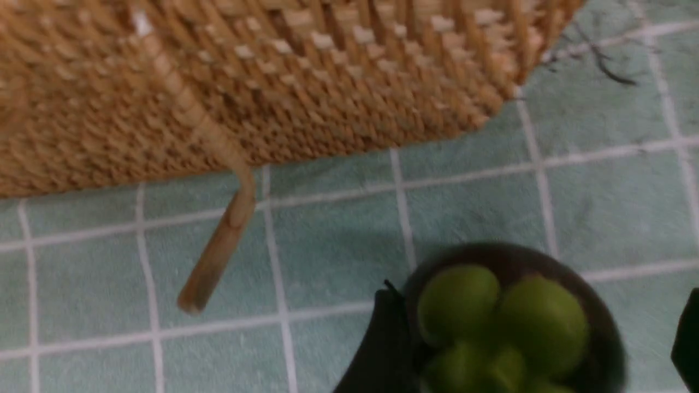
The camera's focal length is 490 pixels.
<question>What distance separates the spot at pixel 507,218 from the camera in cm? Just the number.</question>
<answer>17.9</answer>
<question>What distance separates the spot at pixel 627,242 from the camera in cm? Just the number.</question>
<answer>17.5</answer>
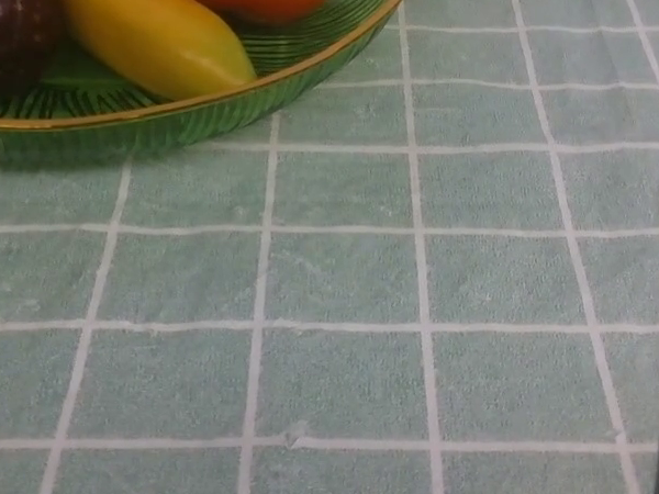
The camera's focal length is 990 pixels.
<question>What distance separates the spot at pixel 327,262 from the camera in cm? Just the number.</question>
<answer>30.1</answer>
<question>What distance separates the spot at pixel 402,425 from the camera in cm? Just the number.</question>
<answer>25.9</answer>
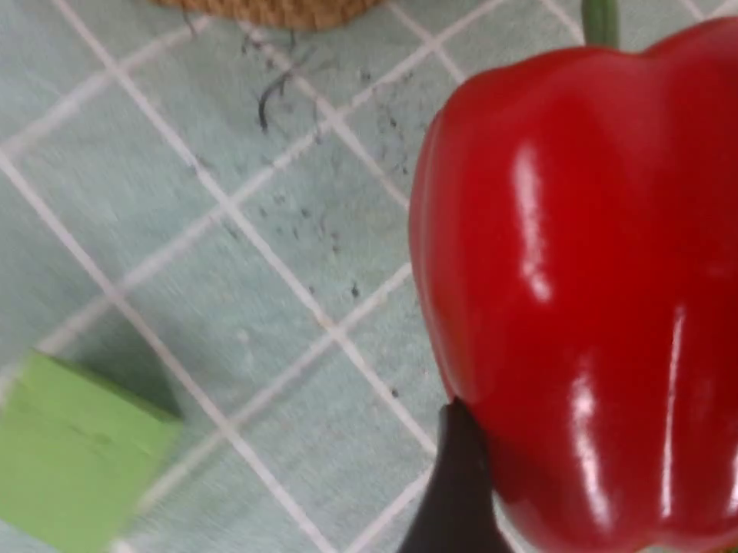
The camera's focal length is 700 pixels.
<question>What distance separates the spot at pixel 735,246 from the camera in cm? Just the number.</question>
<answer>8.7</answer>
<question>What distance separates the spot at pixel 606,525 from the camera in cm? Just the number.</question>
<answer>9.6</answer>
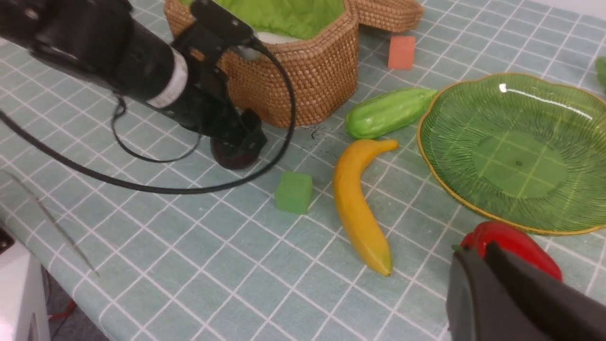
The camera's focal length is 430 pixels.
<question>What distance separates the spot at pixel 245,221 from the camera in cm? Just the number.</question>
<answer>50.2</answer>
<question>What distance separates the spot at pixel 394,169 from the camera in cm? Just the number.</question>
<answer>53.7</answer>
